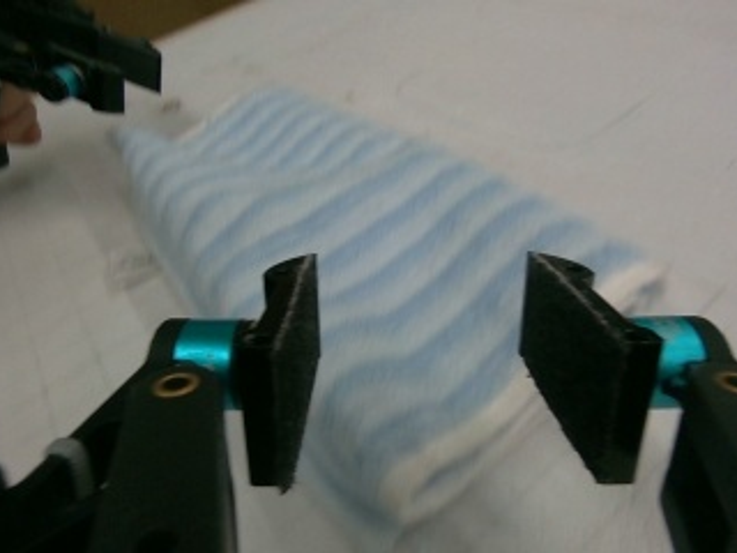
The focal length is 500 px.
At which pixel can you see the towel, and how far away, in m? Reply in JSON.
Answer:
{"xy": [401, 266], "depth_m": 0.208}

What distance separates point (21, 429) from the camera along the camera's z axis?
19.4 cm

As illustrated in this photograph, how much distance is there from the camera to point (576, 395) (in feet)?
0.262

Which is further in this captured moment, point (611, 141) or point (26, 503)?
point (611, 141)

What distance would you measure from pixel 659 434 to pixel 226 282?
0.165 metres

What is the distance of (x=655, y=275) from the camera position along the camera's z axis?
7.18 inches

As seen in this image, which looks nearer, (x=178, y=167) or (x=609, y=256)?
(x=609, y=256)

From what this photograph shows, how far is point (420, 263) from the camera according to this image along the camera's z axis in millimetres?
207

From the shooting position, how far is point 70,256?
27.5 centimetres

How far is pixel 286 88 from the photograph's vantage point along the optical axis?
0.367 m

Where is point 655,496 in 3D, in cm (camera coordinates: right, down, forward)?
(7.7, 5.9, 13.3)

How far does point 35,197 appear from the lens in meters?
0.338

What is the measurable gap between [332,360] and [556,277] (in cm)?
10.6

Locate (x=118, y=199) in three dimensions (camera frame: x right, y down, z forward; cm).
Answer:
(-15.5, -4.8, 30.9)

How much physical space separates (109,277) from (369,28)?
308 mm

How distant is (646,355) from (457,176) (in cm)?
18.1

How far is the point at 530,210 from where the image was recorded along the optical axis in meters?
0.215
